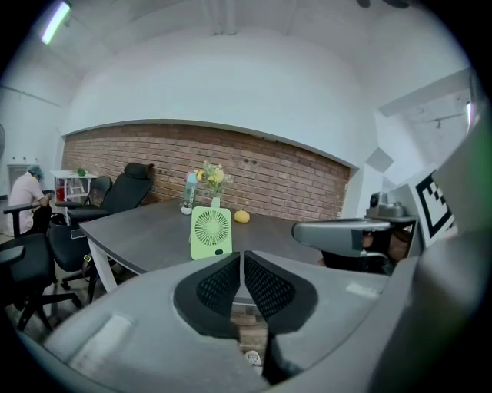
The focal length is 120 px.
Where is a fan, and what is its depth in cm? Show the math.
Position in the image: (211, 231)
Endpoints: (189, 233), (231, 232)
Size in pixels = √((231 − 189)² + (233 − 232)²) = 42 px
Actual size ≈ 13.4 cm
Depth = focal length × actual size ÷ size in pixels = 120 × 13.4 ÷ 42 = 38.3 cm
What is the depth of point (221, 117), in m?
0.81
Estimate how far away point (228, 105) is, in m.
0.80
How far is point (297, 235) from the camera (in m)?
0.11
